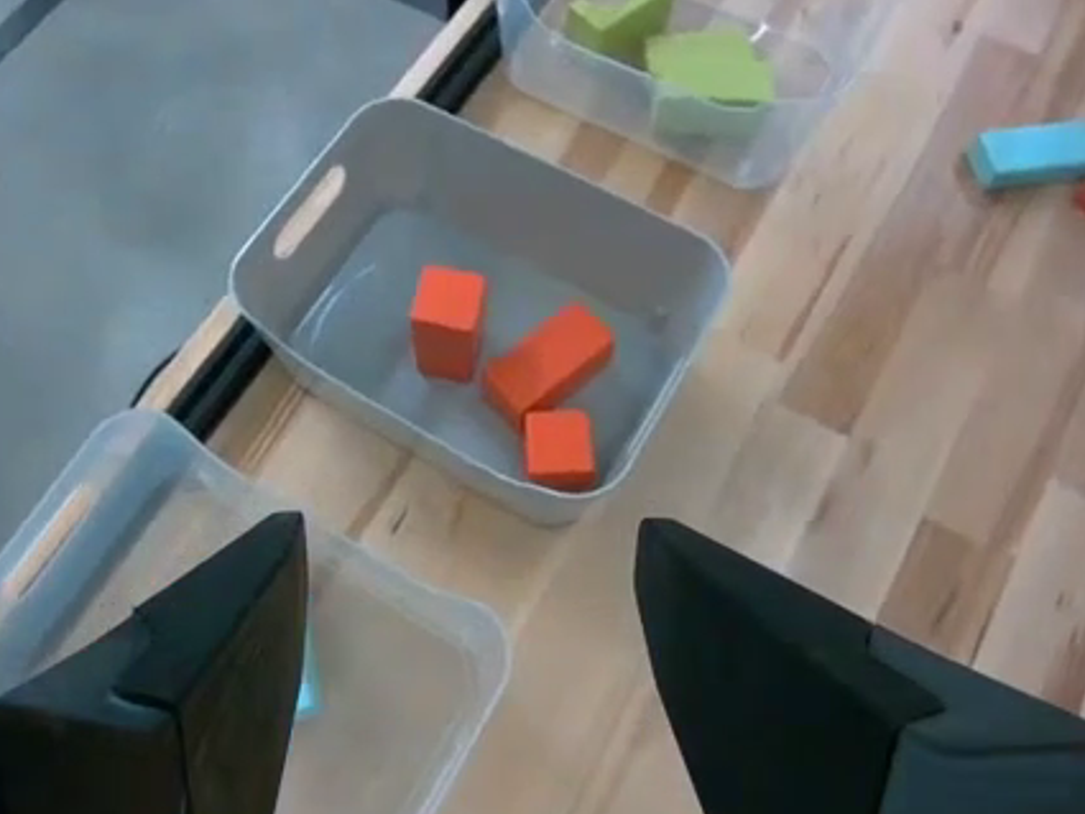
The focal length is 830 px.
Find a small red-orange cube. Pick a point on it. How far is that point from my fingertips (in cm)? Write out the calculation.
Where the fingertips would meet: at (498, 560), depth ≈ 11.0 cm
Small red-orange cube: at (448, 307), depth ≈ 37.5 cm
Forward = object depth - fingertip depth = 37.5 - 11.0 = 26.5 cm
Right of the fingertips ≈ 0.2 cm
Down from the fingertips ≈ -6.8 cm
Total distance = √(forward² + right² + down²) = √(26.5² + 0.2² + (-6.8)²) = 27.4 cm
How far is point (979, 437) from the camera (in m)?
0.399
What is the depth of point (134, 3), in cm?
174.5
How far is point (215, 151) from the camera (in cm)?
158.3
